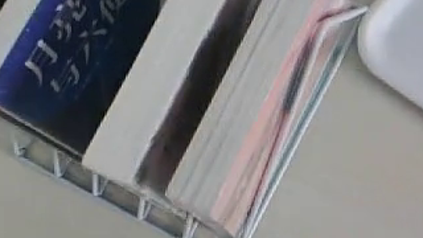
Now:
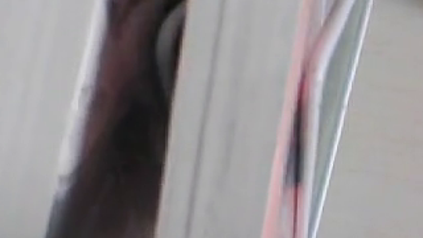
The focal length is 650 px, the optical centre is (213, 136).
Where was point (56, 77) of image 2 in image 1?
out of view
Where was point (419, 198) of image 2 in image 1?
[342, 212]
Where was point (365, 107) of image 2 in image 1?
[318, 141]
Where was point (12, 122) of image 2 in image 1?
[199, 4]
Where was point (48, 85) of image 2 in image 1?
out of view
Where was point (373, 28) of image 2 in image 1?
[335, 89]
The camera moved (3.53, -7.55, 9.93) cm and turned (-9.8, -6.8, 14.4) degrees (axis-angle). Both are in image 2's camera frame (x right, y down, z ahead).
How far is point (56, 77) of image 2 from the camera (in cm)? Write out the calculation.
Same point in image 1: out of view, so can't triangulate
Depth ≈ 9.9 cm
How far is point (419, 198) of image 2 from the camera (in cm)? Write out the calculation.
Same point in image 1: (342, 212)
Lens distortion: small
Corrected for the turn = (342, 212) rotated by (9.8, 6.8, -14.4) degrees = (425, 57)
Parallax in y = 57 - 198 = -141 px
Pixels from centre = 57 - 136 = -79 px
Depth = (focal length × move down - pixels from centre × move ahead) / parallax = (650 × (-7.55) - (-79) × 9.93) / (-141) = (-4907.5 - (-784.47)) / (-141) = -4123.03 / (-141) = 29.2 cm
